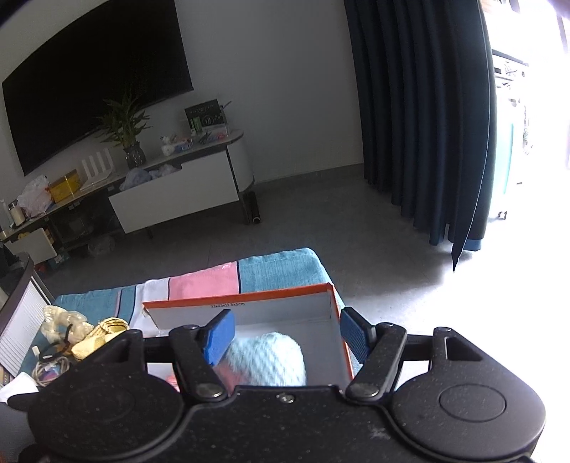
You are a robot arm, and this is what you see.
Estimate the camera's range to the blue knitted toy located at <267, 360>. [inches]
7.3in
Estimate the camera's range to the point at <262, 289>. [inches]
14.3in
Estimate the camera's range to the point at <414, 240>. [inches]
38.9in
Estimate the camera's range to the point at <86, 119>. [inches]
42.1in
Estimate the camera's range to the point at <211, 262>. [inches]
44.6in
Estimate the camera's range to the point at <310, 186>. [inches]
61.2in
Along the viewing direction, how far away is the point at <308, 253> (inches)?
16.1in
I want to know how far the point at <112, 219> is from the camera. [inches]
48.7in
